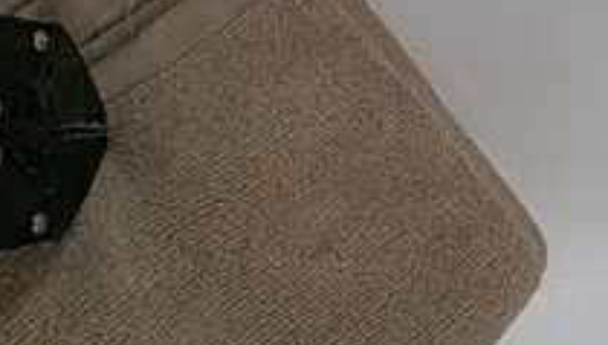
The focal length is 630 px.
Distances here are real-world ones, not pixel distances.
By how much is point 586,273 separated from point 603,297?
0.048ft

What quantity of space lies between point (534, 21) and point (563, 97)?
0.125ft

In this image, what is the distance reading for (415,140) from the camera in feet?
0.794

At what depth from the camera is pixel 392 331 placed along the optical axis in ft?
0.757

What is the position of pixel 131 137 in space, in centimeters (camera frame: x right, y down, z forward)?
(-5.8, -1.2, 21.2)

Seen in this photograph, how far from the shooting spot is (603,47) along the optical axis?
30.7 cm

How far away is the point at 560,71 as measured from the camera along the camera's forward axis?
295 mm

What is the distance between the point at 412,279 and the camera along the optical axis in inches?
9.29

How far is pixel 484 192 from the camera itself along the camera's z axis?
0.251m

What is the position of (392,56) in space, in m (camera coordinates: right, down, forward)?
(0.035, -0.046, 0.244)

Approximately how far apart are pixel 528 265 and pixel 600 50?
0.406ft

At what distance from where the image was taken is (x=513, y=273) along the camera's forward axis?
0.829ft

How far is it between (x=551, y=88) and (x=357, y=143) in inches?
4.50

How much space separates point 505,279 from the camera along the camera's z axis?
0.823 ft

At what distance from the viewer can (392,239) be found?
236 mm

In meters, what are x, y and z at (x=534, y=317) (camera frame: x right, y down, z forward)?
(0.100, 0.063, 0.277)

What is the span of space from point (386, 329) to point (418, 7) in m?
0.134

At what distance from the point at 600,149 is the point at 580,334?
87 millimetres
